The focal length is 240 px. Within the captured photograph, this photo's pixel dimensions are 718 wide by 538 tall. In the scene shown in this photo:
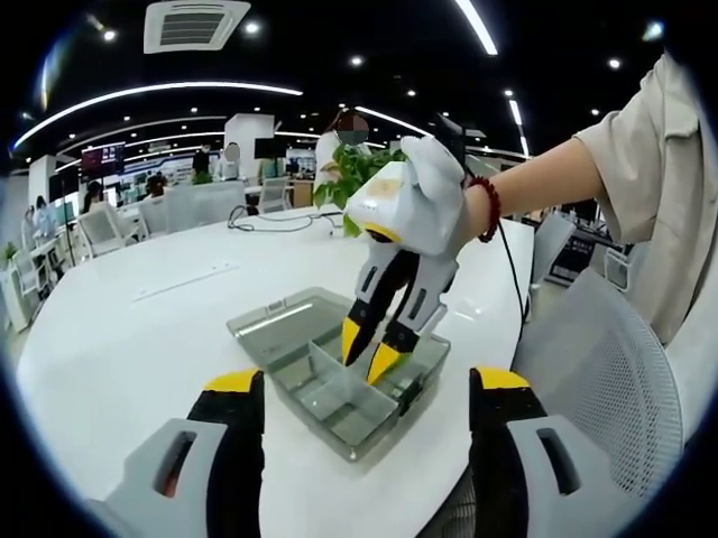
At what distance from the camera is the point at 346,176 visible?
69.0cm

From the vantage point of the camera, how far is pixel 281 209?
9.794 feet

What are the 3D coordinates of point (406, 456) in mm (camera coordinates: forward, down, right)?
(156, 165, 37)

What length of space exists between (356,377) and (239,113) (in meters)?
5.96

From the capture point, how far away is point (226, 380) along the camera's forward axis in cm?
8.0

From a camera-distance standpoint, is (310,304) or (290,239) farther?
(290,239)

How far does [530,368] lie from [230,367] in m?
0.37

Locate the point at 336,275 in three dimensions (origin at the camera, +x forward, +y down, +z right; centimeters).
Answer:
(49.7, 1.4, -6.0)

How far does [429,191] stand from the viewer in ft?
0.42

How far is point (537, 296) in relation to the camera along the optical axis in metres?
0.95

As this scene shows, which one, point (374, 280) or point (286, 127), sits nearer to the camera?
point (374, 280)

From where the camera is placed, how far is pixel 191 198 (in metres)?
0.88

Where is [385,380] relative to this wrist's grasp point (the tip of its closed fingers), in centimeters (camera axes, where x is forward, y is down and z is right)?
(12.6, 6.7, 2.0)

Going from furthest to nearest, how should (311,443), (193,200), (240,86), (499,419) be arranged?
(240,86) → (193,200) → (311,443) → (499,419)

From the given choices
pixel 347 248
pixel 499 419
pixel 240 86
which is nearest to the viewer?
pixel 499 419

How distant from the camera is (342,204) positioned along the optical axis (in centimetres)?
69.8

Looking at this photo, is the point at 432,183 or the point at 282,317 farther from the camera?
the point at 282,317

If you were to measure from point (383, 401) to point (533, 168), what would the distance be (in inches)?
9.50

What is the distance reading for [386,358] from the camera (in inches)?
7.30

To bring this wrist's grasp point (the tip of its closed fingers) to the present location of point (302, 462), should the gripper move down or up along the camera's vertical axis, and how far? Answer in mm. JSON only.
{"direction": "down", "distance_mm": 105}

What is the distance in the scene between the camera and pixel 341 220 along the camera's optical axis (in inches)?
39.26

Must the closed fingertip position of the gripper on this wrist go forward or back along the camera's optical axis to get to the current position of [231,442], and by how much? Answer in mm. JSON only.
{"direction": "back", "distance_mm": 66}

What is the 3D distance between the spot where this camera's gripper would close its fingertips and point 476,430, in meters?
0.06

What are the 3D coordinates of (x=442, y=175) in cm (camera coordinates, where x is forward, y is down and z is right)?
(12.3, -5.3, 4.5)

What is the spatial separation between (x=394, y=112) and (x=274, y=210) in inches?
154.37

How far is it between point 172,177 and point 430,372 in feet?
21.51
